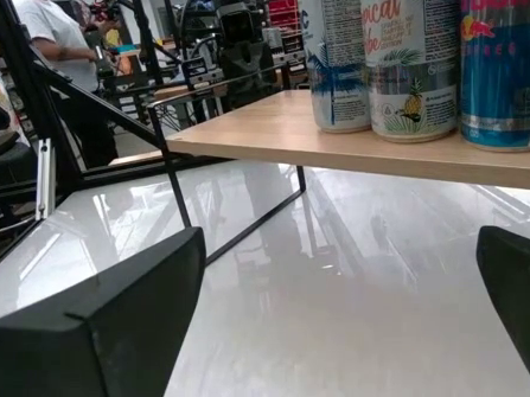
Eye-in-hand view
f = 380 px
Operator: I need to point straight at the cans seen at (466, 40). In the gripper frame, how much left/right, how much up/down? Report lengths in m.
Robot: 0.077 meters right, then 0.057 meters up
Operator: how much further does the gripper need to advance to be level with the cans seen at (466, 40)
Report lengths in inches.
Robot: About 4.9 inches
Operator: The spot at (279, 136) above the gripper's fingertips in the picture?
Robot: Yes
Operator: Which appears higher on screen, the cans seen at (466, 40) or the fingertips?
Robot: The cans seen at (466, 40)
